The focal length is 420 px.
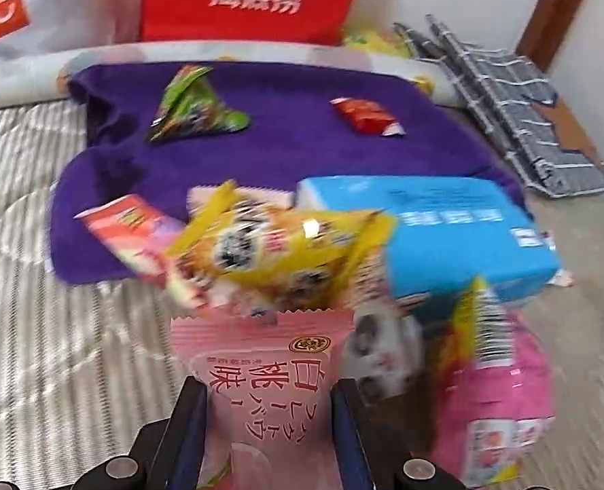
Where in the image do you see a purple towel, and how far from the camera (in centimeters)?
[283,141], 33.6 centimeters

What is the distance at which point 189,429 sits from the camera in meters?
0.09

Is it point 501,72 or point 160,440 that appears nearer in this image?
point 160,440

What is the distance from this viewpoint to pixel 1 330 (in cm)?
16.9

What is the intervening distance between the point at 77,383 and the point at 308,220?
12.6 centimetres

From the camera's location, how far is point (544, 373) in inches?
6.29

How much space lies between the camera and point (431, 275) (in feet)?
0.61

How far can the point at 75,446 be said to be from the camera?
0.14 m

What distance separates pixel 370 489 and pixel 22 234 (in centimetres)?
24.1

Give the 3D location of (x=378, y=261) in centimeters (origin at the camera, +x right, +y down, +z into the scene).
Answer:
(3.0, 0.6, 16.5)

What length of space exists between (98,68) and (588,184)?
22.38 inches

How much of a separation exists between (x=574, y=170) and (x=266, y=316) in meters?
0.51

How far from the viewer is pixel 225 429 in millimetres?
101

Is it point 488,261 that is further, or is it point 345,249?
point 488,261

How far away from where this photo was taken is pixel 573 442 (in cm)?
20.3

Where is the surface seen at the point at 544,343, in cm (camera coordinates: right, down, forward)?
(17.3, 6.5, 25.6)

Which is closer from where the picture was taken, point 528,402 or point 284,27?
point 528,402

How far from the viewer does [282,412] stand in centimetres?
10.2
